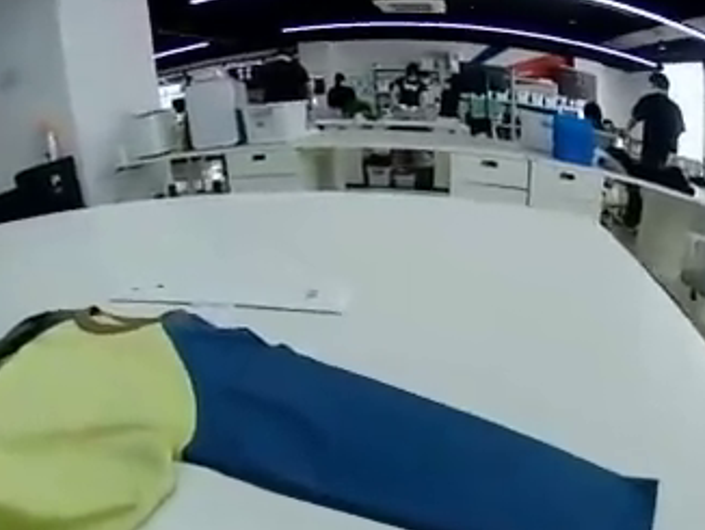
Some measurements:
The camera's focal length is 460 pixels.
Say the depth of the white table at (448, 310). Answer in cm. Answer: 46.9
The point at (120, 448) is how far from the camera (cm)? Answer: 25.4
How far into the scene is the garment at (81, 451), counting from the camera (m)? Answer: 0.250
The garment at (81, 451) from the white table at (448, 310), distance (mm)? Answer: 366
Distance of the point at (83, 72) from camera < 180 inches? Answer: yes
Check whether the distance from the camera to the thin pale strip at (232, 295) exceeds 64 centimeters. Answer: no
